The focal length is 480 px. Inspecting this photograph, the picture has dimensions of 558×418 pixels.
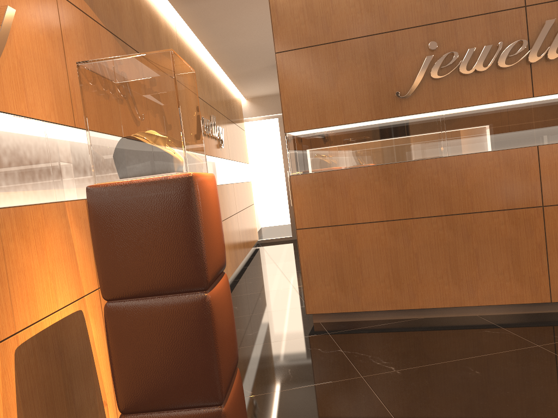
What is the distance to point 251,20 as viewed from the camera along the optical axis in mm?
5657

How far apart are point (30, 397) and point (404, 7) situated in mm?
3972

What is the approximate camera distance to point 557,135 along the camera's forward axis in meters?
4.01

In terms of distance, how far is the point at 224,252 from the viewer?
2328mm

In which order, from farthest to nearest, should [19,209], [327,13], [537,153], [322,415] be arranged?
[327,13] → [537,153] → [322,415] → [19,209]

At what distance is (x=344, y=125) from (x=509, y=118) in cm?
139

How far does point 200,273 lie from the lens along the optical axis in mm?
1961

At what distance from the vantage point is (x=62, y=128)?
256 centimetres

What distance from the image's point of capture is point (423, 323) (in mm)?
4314

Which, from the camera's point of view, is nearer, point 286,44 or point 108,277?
point 108,277

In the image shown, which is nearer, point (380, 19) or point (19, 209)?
point (19, 209)

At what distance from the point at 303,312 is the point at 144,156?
348cm

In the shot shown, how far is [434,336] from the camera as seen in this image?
395 centimetres

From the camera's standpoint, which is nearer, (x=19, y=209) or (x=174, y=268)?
(x=174, y=268)

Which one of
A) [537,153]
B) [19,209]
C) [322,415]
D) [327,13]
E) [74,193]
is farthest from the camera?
[327,13]

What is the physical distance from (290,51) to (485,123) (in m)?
1.85

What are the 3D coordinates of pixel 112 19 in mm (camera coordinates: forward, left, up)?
(3467, 1194, 1363)

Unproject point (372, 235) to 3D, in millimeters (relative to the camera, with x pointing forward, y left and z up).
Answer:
(4441, -864, -243)

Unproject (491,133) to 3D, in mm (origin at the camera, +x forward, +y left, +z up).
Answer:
(4130, -1819, 650)

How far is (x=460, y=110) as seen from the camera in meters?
4.17

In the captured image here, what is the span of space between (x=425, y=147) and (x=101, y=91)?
3.06 m

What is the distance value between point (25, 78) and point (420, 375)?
2929mm

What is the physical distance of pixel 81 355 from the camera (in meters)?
2.47
